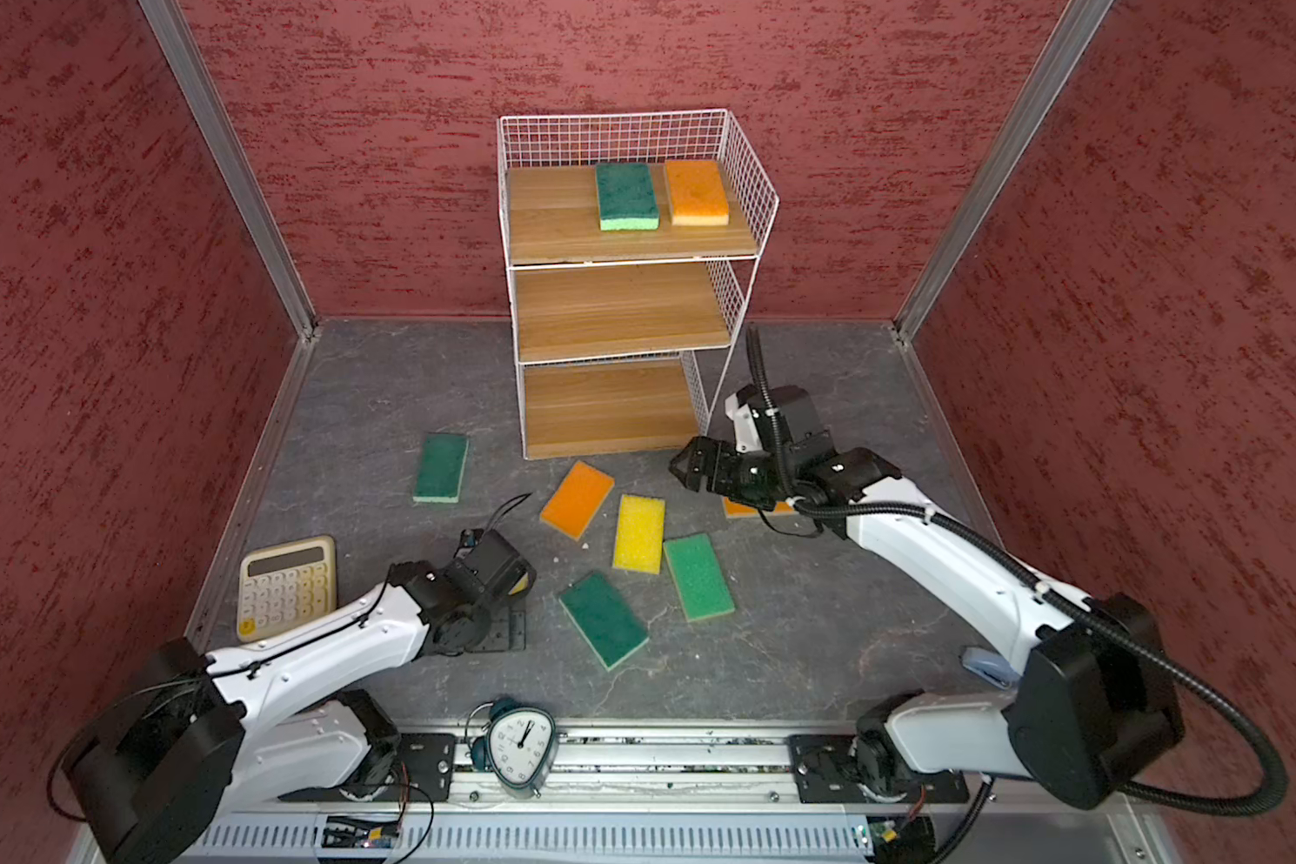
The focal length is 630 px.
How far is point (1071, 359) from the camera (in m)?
0.862
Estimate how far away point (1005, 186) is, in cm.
99.6
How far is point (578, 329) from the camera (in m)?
0.872
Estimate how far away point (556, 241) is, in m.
0.745
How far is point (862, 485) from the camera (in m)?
0.586
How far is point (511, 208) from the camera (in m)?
0.788
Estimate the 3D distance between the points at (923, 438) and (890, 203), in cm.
40.3
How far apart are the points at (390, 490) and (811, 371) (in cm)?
76.8
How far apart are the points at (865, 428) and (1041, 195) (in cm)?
43.0
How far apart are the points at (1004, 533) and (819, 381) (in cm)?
37.1
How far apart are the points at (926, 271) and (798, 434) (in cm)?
70.4
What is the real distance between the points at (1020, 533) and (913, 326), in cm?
44.5
